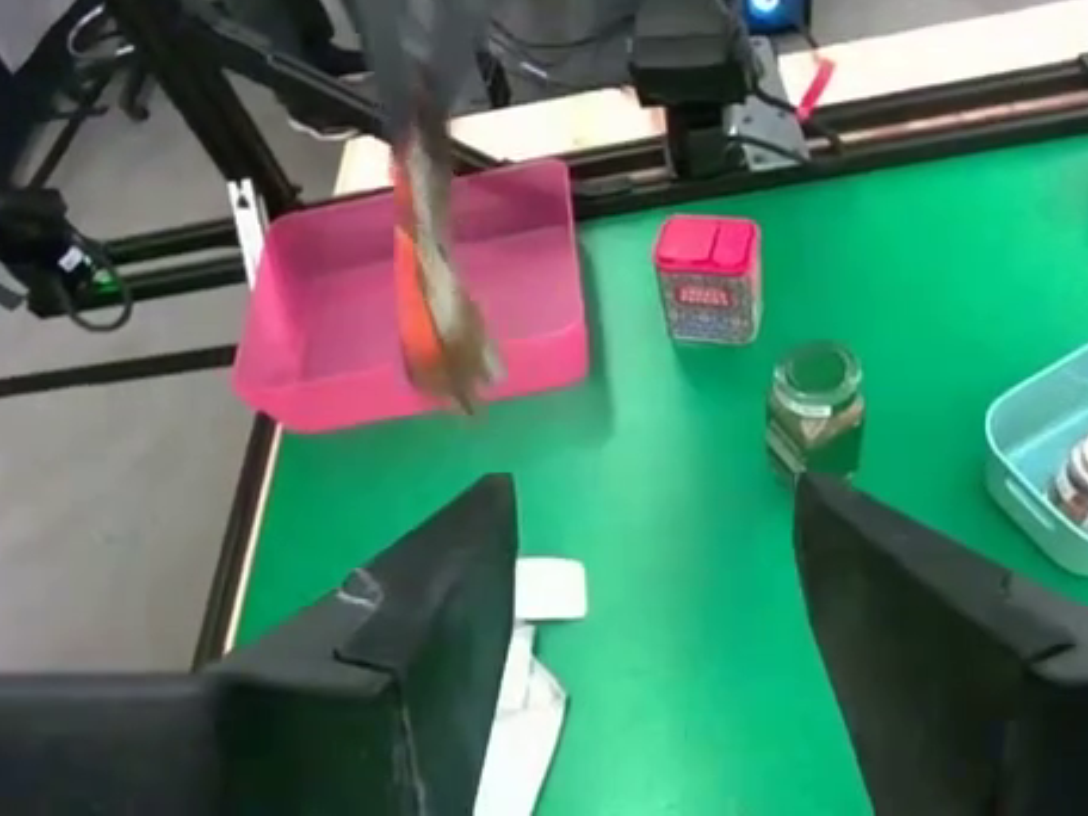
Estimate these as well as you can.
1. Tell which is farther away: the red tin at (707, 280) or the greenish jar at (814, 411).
red tin
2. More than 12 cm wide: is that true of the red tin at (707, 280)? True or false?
False.
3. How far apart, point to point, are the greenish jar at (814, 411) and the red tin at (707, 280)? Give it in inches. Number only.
5.8
